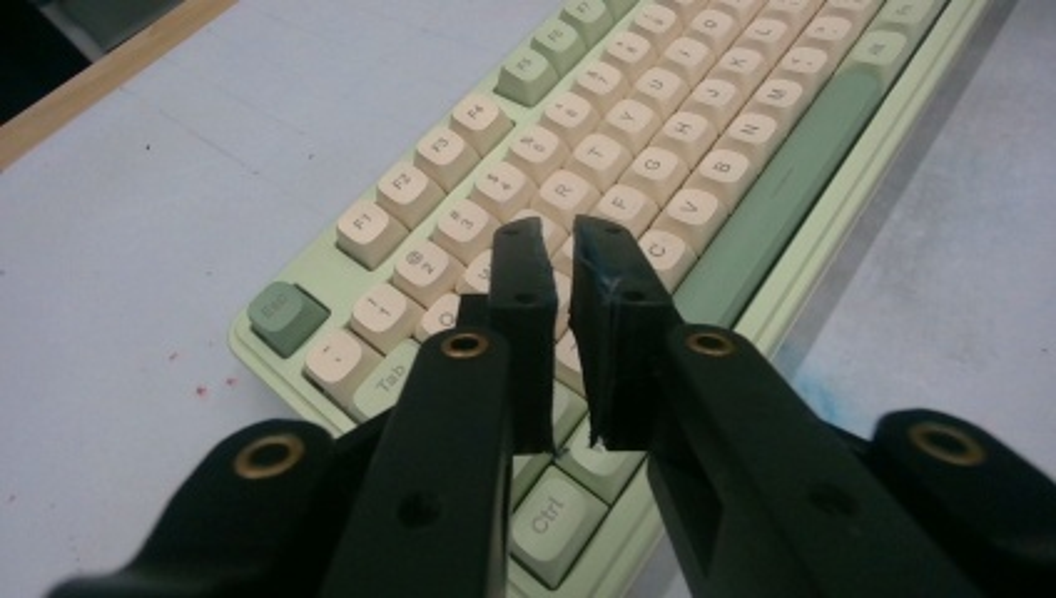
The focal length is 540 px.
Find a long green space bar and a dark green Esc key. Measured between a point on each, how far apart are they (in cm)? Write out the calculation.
Long green space bar: at (778, 188), depth ≈ 16.3 cm
Dark green Esc key: at (285, 315), depth ≈ 16.2 cm
Difference across the image ≈ 15.3 cm
Depth difference = 16.3 − 16.2 = 0.1 cm
Distance = √(difference across the image² + depth difference²) = √(15.3² + 0.1²) = 15.3 cm
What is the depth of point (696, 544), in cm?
7.0
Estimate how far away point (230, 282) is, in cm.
22.6
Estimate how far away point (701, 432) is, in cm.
6.6
